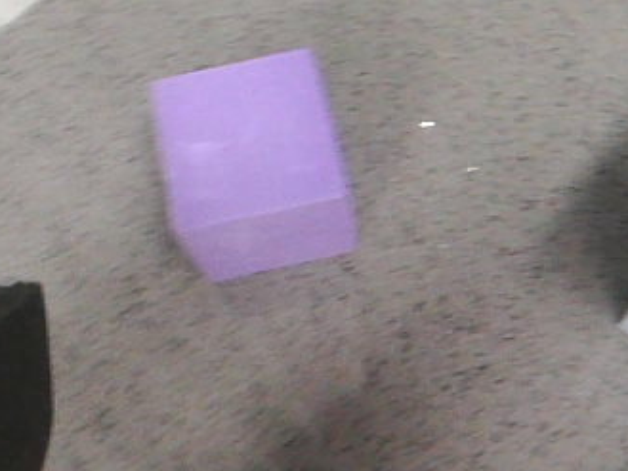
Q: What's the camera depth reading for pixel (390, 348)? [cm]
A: About 35.1 centimeters.
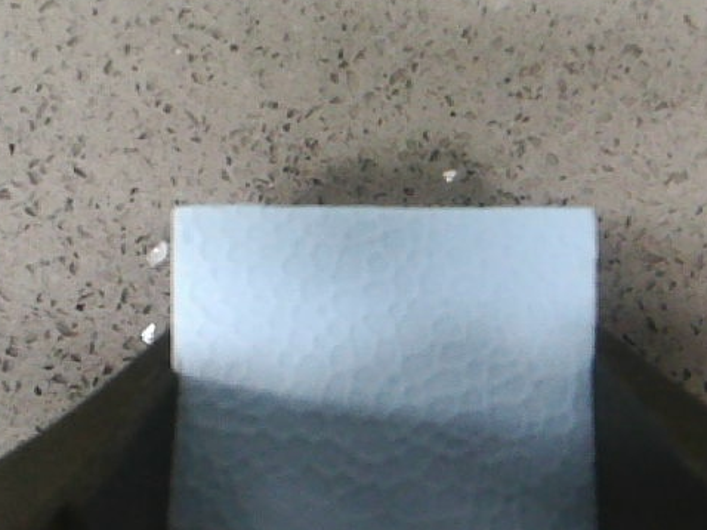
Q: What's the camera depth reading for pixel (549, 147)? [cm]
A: About 16.3 centimeters.
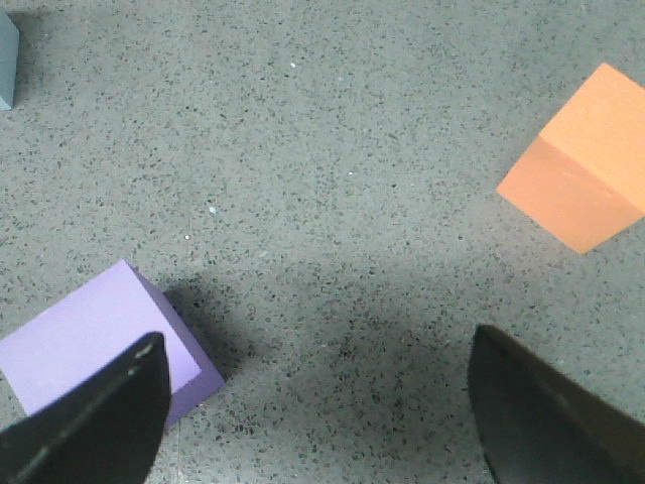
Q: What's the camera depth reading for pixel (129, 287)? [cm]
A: About 20.7 centimeters.
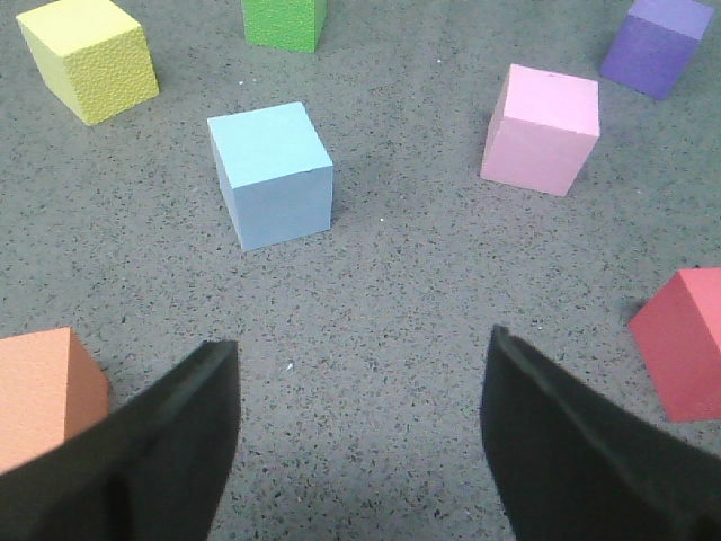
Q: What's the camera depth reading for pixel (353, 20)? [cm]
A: About 51.9 centimeters.
